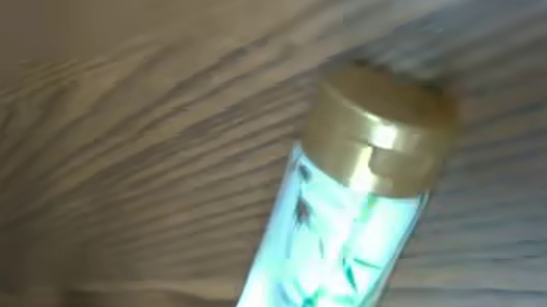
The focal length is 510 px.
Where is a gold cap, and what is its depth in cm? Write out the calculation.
Location: (384, 123)
Edges: (313, 106), (443, 160)
Size in the image = √((443 − 313)² + (160 − 106)²) = 141 px
True size ≈ 4.4 cm
Distance from the camera = focal length × true size ÷ size in the image = 510 × 4.4 ÷ 141 = 15.9 cm
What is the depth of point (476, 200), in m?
0.188
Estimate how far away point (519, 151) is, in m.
0.176
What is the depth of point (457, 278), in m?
0.198
